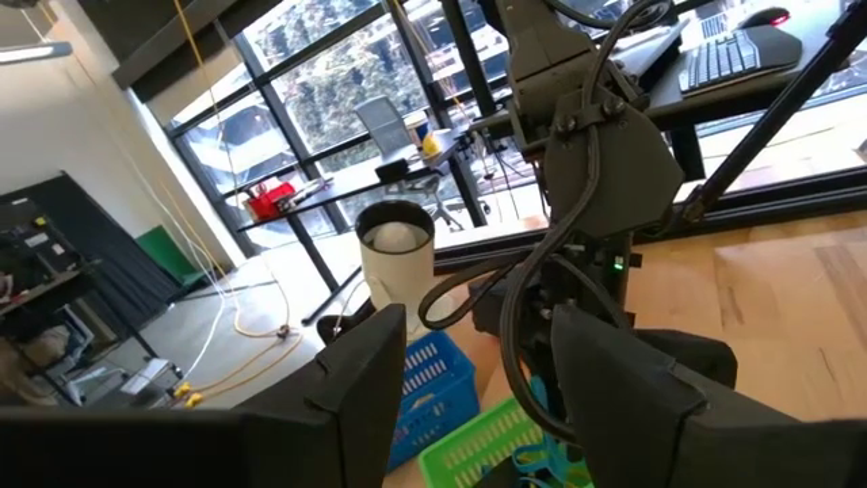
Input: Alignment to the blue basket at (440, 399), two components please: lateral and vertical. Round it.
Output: 0 inches to the left; 9 inches down
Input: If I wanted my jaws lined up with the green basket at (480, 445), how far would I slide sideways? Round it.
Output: 1 inch to the right
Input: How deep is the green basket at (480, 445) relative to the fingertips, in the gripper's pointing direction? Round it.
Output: 8 inches
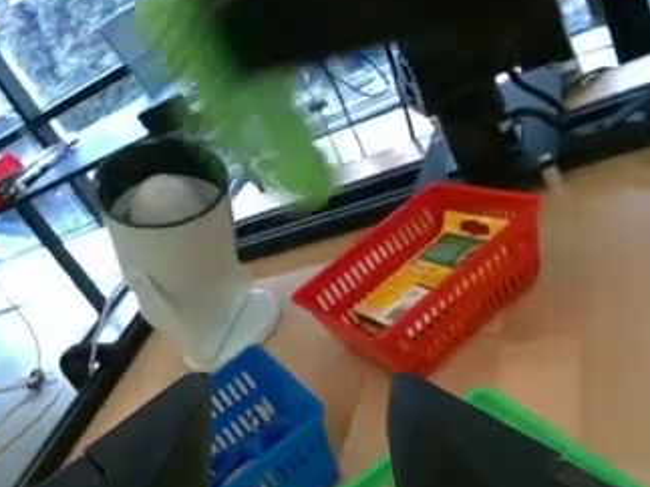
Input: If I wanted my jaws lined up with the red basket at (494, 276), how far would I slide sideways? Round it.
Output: 6 inches to the right
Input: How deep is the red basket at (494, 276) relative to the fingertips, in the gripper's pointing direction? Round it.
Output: 12 inches
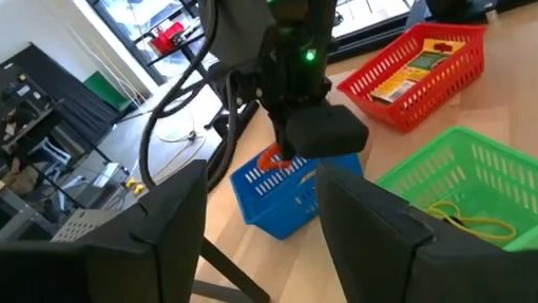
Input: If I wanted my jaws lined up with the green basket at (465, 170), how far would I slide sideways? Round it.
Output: 8 inches to the right
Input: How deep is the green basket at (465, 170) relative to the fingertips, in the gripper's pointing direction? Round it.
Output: 7 inches
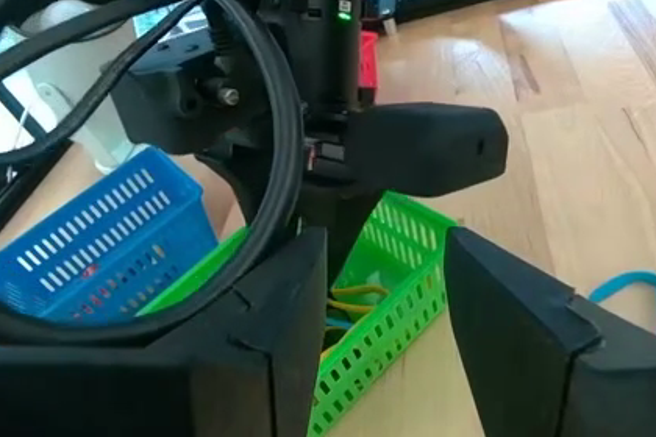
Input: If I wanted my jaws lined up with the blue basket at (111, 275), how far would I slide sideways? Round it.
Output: 6 inches to the left
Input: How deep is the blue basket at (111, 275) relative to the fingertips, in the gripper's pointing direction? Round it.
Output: 7 inches
